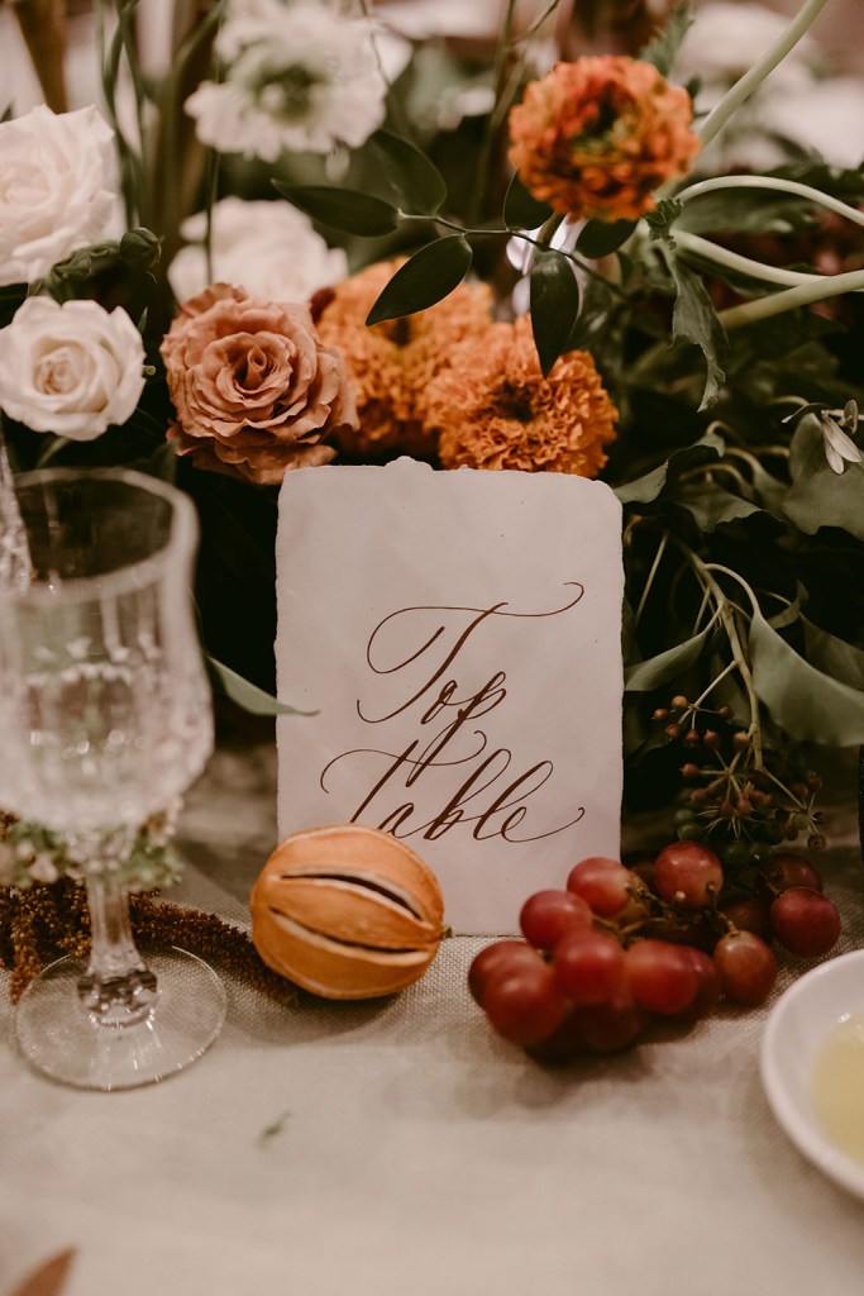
Measured along its longest side, the cluster of red grapes near (645, 948) is about 4.1 inches.
Based on the photo, the length of the glass foot base is estimated at 2.4 inches.
The red grape near (525, 1001) has a width of 0.9 inches.
